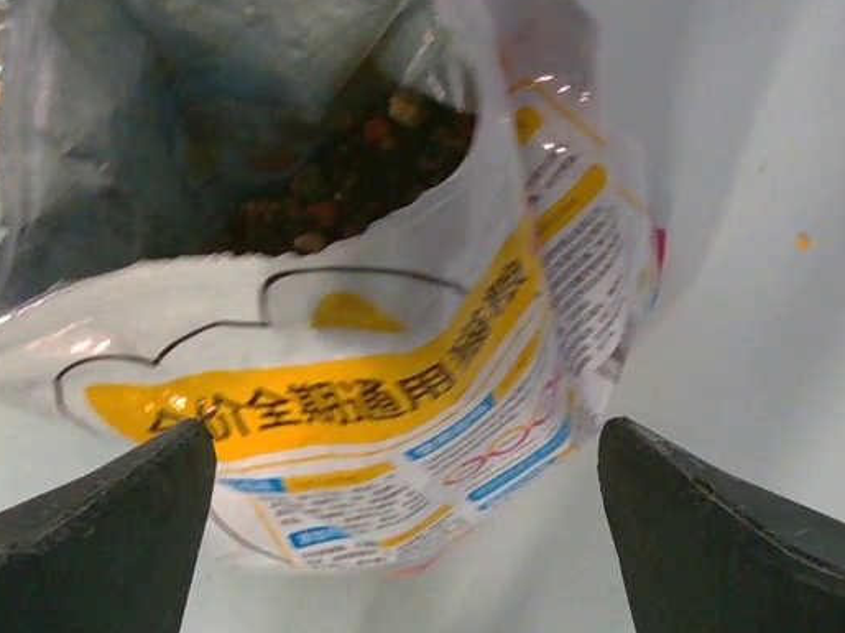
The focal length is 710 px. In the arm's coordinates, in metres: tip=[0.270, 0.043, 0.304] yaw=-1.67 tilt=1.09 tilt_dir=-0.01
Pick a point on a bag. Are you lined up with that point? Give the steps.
Bag: at (392, 359)
Spot straight below the gripper: (444, 451)
Gap right in the image ≈ -0.007 m
Gap up in the image ≈ 0.020 m
Image right, in the arm's axes = (cos(yaw), sin(yaw)) = (cos(-1.67), sin(-1.67)) = (-0.099, -0.995)
Image up, in the arm's axes = (-sin(yaw), cos(yaw)) = (0.995, -0.099)
Move = gap right × image right + gap up × image up = -0.007 × (-0.099, -0.995) + 0.020 × (0.995, -0.099) = (0.021, 0.005) m
Target = tip + move = (0.270, 0.043) + (0.021, 0.005) = (0.291, 0.048) m
Length of the move = √(0.021² + 0.005²) = 0.022 m
Lined up (within 0.02 m)? 0.022 ≥ 0.02, so no
